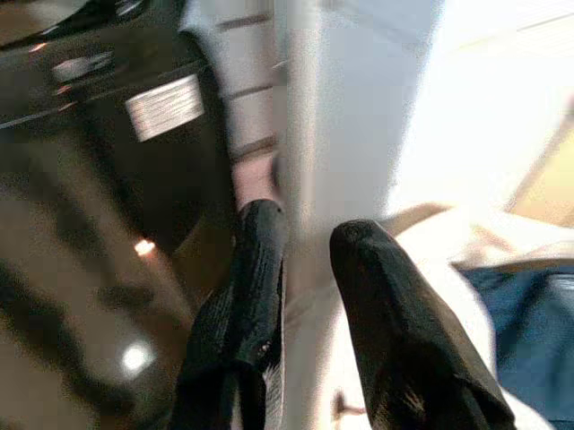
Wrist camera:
Operator: How far is the spot at pixel column 242, row 230 from the spot at pixel column 460, row 167, in metres?
Robot: 0.258 meters
Operator: Please tell me the depth of the spot at pixel column 367, row 133 as seen from the camera. Answer in metres.
Robot: 0.291 meters
Operator: What is the distance between the camera and the spot at pixel column 242, row 230, in metres?
Robot: 0.086 meters
